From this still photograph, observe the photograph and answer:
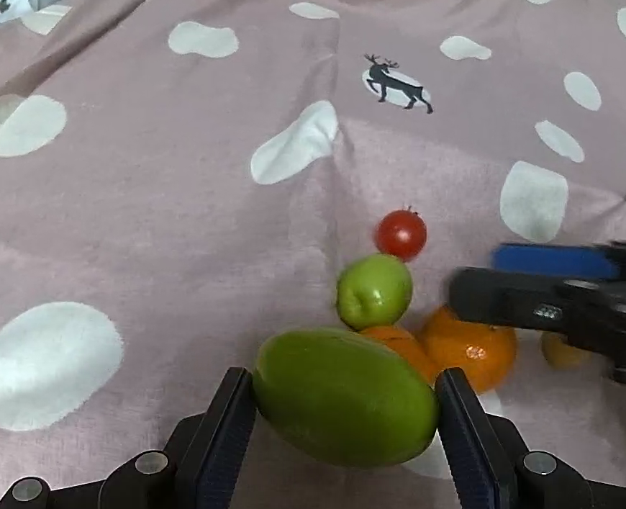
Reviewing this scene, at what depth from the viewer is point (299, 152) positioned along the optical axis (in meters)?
0.246

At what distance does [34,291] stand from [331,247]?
0.142 m

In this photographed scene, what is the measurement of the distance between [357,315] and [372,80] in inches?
10.89

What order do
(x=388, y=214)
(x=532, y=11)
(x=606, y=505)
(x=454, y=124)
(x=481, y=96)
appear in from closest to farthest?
1. (x=606, y=505)
2. (x=388, y=214)
3. (x=454, y=124)
4. (x=481, y=96)
5. (x=532, y=11)

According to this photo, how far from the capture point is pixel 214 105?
0.305 m

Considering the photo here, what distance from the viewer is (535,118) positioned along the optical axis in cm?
44.3

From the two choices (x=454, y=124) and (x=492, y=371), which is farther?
(x=454, y=124)

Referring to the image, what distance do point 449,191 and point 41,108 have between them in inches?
11.46

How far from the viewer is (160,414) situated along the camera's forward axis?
0.143 metres

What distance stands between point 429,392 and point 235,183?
0.187 m

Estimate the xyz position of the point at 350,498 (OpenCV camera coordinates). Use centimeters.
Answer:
(1.3, 9.2, 14.9)

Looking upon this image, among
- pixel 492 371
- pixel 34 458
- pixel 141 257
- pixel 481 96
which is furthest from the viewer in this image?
pixel 481 96

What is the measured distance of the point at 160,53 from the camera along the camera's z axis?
33.5cm

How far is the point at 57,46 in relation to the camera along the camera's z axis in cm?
28.8

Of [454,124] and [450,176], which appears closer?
[450,176]

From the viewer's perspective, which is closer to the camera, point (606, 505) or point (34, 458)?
point (606, 505)

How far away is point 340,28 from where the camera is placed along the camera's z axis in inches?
18.48

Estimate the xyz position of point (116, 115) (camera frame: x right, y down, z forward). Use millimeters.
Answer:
(-135, -95, 273)

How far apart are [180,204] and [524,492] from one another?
0.216 meters

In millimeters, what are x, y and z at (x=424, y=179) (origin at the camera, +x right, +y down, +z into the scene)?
(73, -50, 283)

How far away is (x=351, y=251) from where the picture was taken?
0.234m

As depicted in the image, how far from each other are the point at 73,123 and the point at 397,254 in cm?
22.6

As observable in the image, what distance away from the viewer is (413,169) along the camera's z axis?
282 millimetres
